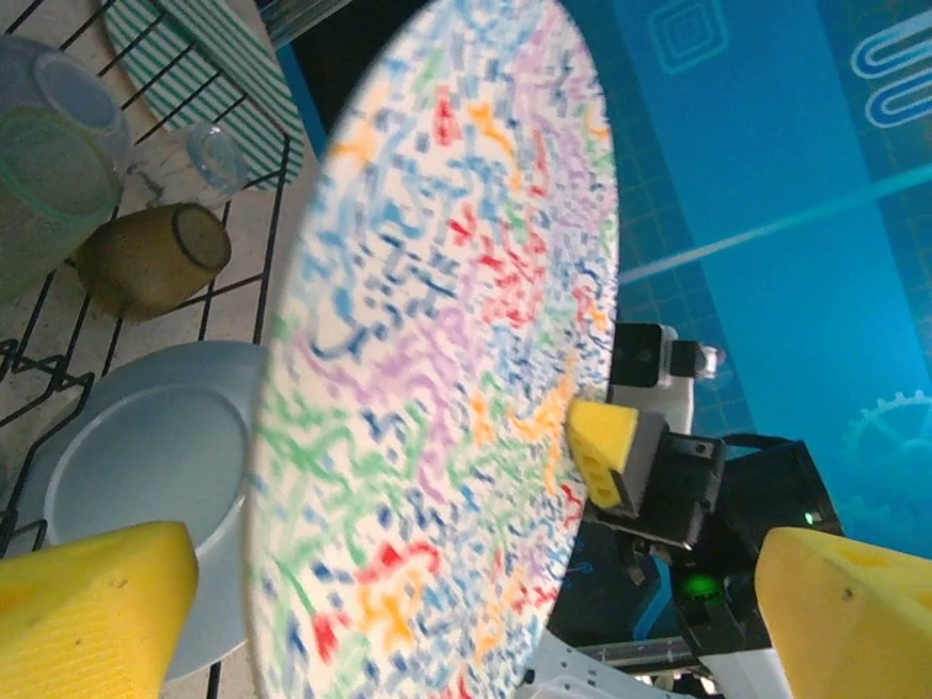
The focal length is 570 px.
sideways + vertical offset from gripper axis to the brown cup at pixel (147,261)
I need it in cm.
left 21.4, down 4.3
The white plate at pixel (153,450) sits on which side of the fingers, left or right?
left
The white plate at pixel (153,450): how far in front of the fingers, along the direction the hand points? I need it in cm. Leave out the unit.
17.9
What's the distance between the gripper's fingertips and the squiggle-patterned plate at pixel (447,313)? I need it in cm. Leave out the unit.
6.8
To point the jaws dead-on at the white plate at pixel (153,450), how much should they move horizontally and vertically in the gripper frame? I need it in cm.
left 17.6, down 11.8
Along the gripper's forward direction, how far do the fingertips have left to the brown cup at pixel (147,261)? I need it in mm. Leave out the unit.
282
